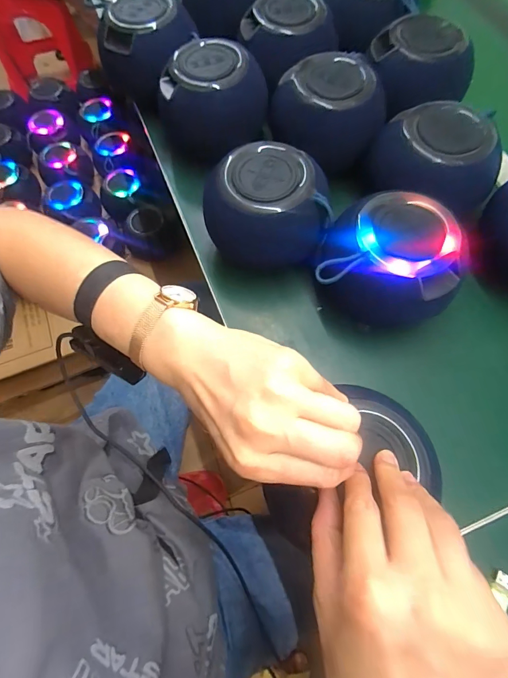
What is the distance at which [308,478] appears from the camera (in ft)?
0.662

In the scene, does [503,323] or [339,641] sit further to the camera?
[503,323]

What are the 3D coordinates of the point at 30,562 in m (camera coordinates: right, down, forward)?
(-0.145, 0.145, 0.235)

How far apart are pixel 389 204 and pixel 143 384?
43.0 cm

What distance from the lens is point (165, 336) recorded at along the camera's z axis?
0.245 meters

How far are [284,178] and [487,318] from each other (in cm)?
26.2

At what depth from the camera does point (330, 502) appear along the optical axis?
22.4 cm

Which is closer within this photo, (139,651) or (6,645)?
(6,645)

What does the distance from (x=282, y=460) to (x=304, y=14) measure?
1.774ft

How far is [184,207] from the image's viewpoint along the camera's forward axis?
0.489 meters

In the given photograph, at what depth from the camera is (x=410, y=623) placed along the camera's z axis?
0.152 meters

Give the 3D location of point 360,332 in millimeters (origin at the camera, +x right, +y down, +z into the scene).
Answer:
(116, -7, 396)

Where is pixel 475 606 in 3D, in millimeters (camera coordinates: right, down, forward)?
(96, 116, 157)

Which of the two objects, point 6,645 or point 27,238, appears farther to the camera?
point 27,238

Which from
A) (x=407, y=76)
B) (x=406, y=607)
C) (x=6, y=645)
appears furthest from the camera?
(x=407, y=76)

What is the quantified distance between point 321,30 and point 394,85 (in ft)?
0.380

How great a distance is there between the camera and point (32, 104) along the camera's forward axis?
3.300 feet

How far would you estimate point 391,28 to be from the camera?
0.441 meters

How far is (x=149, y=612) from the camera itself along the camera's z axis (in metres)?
0.296

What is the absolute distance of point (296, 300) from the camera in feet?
1.354

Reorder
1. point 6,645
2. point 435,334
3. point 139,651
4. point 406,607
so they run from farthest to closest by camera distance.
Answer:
point 435,334 → point 139,651 → point 6,645 → point 406,607

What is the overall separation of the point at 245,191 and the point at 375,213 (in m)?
0.123

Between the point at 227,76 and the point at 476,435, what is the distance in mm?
463
